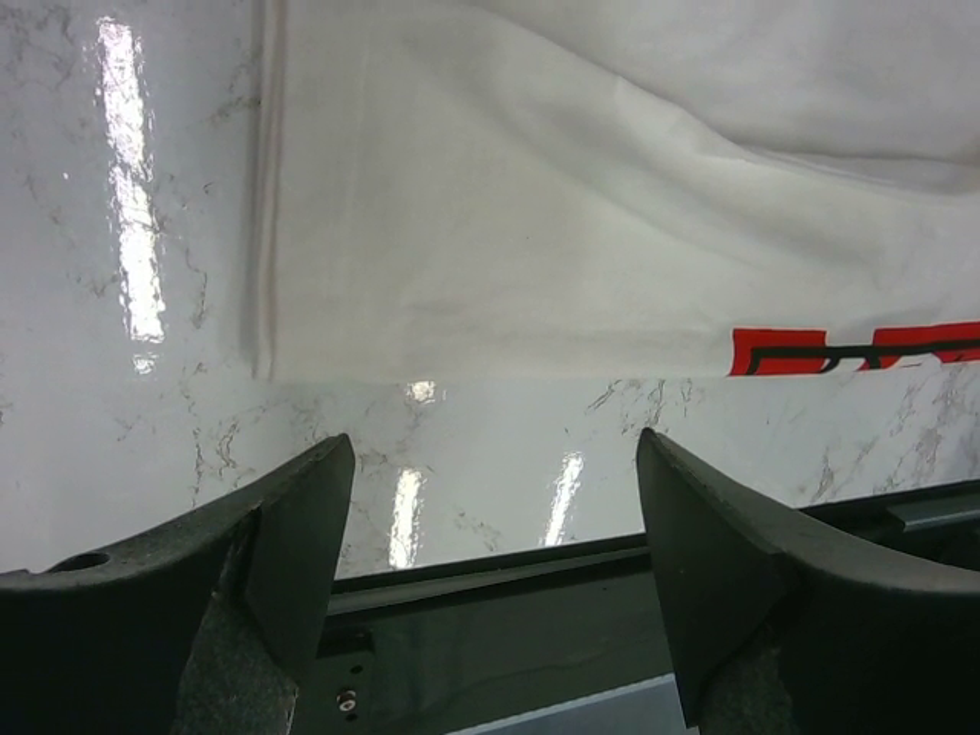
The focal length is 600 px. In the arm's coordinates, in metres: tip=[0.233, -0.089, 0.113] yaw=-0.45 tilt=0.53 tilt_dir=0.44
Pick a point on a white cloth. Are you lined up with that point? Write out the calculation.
White cloth: at (512, 187)
Where the gripper would land: (400, 302)
Error right in the image: about 0.046 m
Error up in the image: about 0.042 m
Image right, in the arm's axes = (cos(yaw), sin(yaw)) = (cos(-0.45), sin(-0.45)) = (0.900, -0.435)
Image up, in the arm's axes = (-sin(yaw), cos(yaw)) = (0.435, 0.900)
Move = error right * image right + error up * image up = 0.046 * (0.900, -0.435) + 0.042 * (0.435, 0.900) = (0.060, 0.018) m
Goal = tip + move = (0.233, -0.089) + (0.060, 0.018) = (0.293, -0.071) m
Length of the move = sqrt(0.060^2 + 0.018^2) = 0.063 m
Lined up (within 0.02 m)? 0.063 >= 0.02, so no
